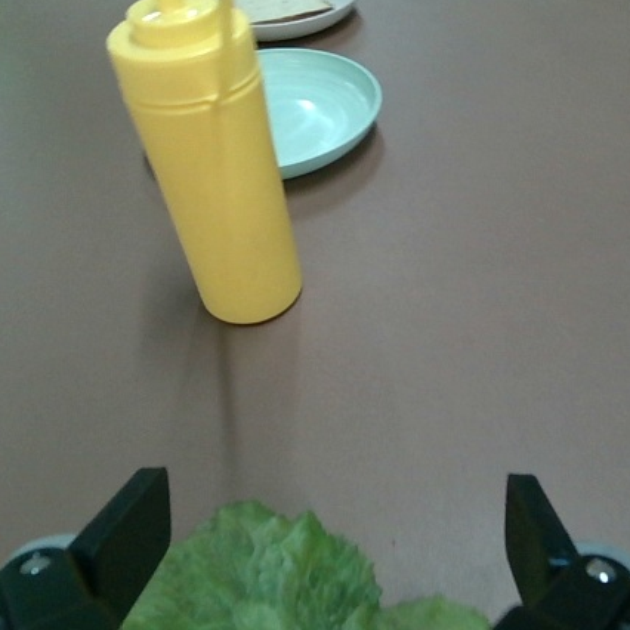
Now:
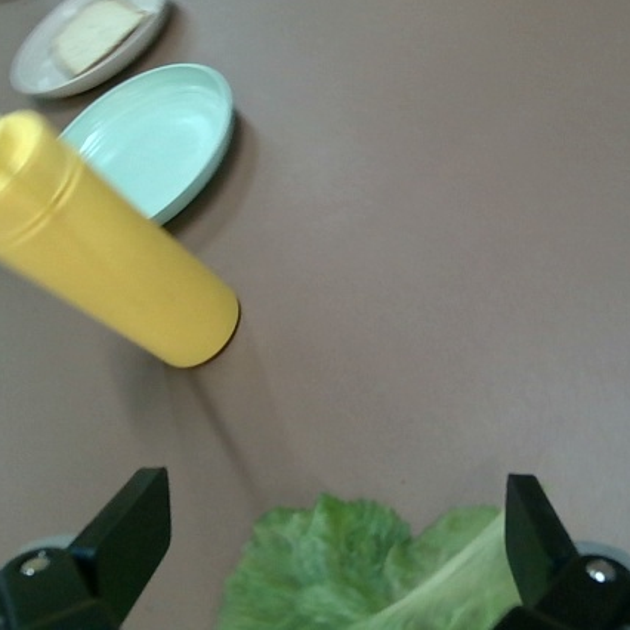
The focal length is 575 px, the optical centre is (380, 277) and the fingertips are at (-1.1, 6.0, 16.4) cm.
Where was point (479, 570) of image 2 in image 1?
out of view
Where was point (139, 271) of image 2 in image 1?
[247, 203]
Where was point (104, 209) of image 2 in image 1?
[256, 130]
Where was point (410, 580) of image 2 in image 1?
out of view
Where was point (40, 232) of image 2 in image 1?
[194, 115]
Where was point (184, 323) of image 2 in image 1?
[246, 276]
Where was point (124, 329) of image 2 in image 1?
[191, 251]
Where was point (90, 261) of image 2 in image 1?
[216, 168]
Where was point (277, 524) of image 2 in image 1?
[249, 518]
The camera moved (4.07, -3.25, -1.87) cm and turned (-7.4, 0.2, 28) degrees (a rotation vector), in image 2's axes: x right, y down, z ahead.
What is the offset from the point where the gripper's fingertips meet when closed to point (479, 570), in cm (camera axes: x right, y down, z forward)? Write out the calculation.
Match in image 1: out of view, so can't triangulate
Estimated depth ≈ 23.0 cm
Right of the camera ≈ 4.0 cm
Down from the camera ≈ 11.9 cm
From the fingertips = (right, down, depth) − fingertips = (4.0, 11.9, 23.0) − (-1.1, 6.0, 16.4) = (5.1, 5.9, 6.6) cm
If I closed now, would that point be between the fingertips? no
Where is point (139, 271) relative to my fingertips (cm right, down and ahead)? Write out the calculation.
Match in image 1: (247, 203)
Lens distortion: small
Without the rotation = (247, 203) rotated by (7.4, -0.2, -28) degrees = (205, 203)
Disparity in y = 203 − 271 = -68 px
Pixels from centre = 203 − 277 = -74 px
Depth = (focal length × move down − pixels from centre × move ahead) / disparity = (575 × (-3.25) − (-74) × (-1.87)) / (-68) = (-1868.75 − 138.38) / (-68) = -2007.13 / (-68) = 29.5 cm
Right of the camera = (x − centre x) × depth / focal length = (139 − 380) × 29.5 / 575 = -12.4 cm
Down from the camera = (y − centre y) × depth / focal length = (271 − 277) × 29.5 / 575 = -0.3 cm
From the fingertips = (right, down, depth) − fingertips = (-12.4, -0.3, 29.5) − (-1.1, 6.0, 16.4) = (-11.3, -6.3, 13.1) cm
If I closed now, would that point be between the fingertips? no
